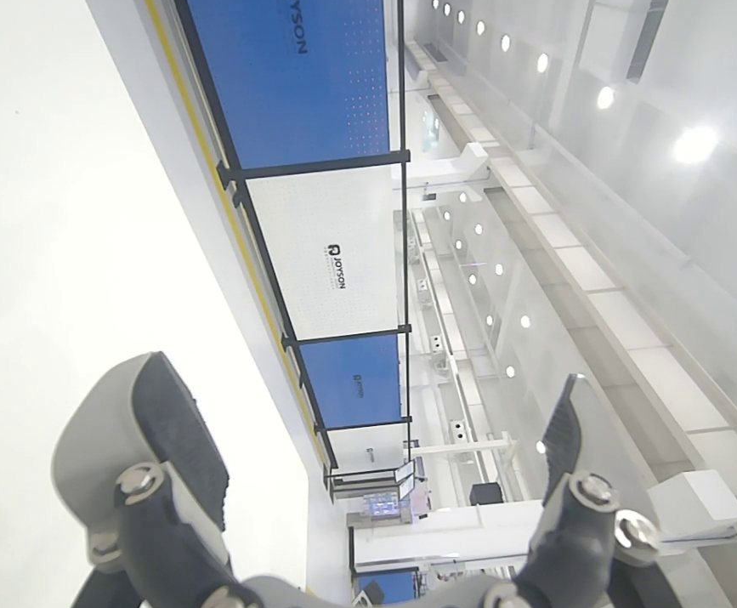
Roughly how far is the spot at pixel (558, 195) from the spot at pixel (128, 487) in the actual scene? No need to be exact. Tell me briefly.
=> It's about 521 centimeters.
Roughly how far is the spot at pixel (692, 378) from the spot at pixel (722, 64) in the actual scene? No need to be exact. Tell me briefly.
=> It's about 226 centimeters.
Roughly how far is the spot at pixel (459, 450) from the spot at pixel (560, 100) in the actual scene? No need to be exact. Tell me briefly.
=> It's about 420 centimeters.
